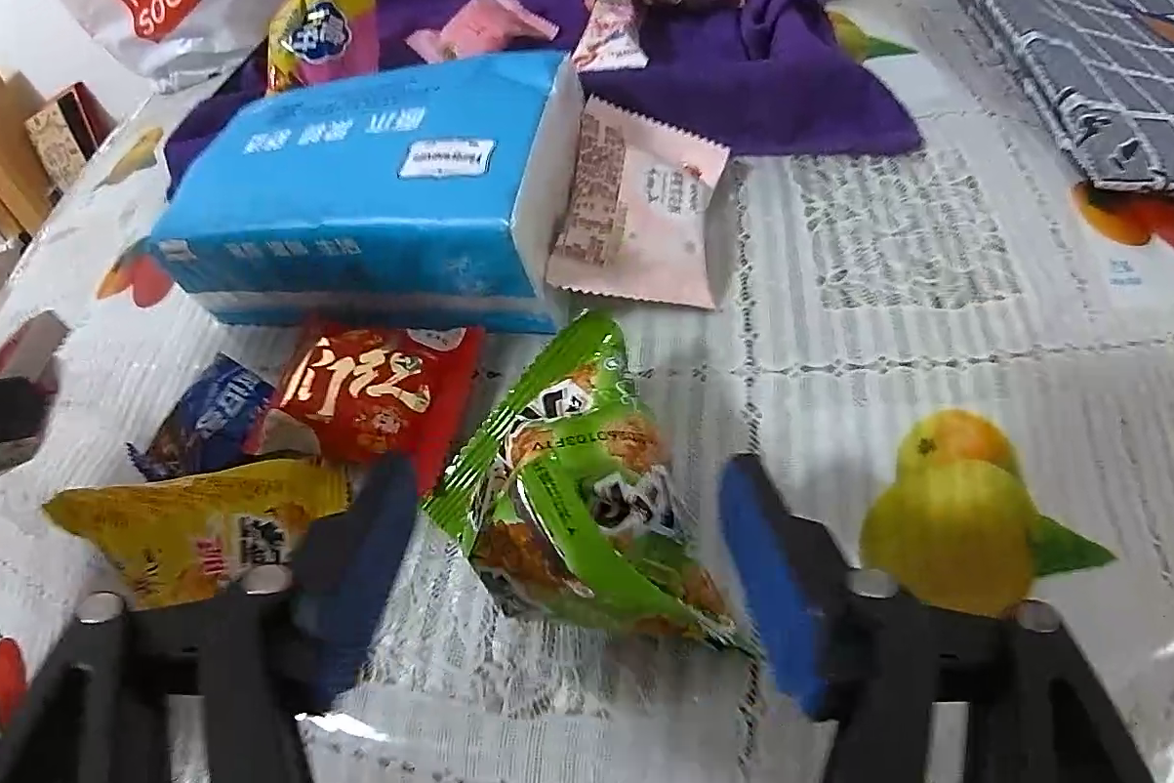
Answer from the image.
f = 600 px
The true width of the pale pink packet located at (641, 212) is 1.7 inches.
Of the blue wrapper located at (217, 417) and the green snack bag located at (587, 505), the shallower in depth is the green snack bag.
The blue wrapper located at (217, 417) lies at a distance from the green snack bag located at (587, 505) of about 5.5 inches.
